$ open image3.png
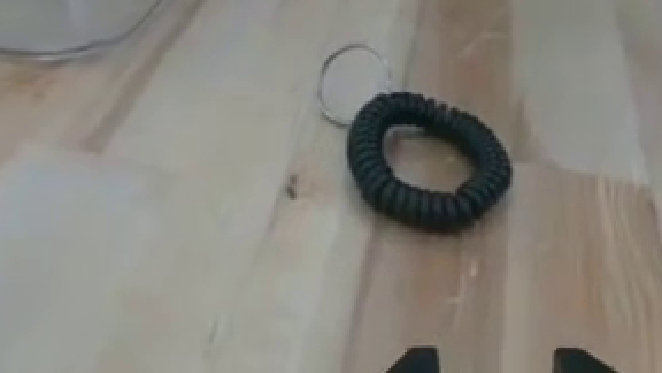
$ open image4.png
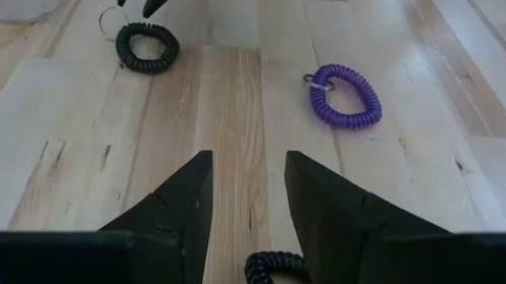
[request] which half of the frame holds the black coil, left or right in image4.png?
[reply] Left
